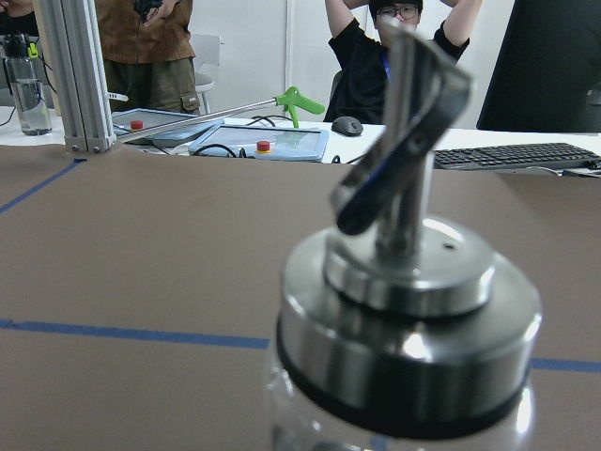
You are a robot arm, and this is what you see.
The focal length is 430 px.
Work out how far the spot at x=248, y=302 is from the camera's viewpoint. No need to be exact. Don't use digits. Answer: thirty-five centimetres
Q: distance between the spot at x=408, y=185 and the spot at x=248, y=302? No need to be exact. Don't use digits. Answer: twenty-three centimetres
What's the depth of the spot at x=448, y=113 in this frame? No need to be exact. Don't use digits. Answer: fourteen centimetres
How far from the camera would you say the spot at x=273, y=180 is? No need to be exact. Don't use digits. Answer: fifty-nine centimetres
Along the viewing direction, how far away is the spot at x=262, y=318? No need to be exact. Don't use digits. Answer: thirty-three centimetres
Estimate the camera's range to the spot at x=408, y=185. No need to be exact. Don't use digits. Answer: fifteen centimetres
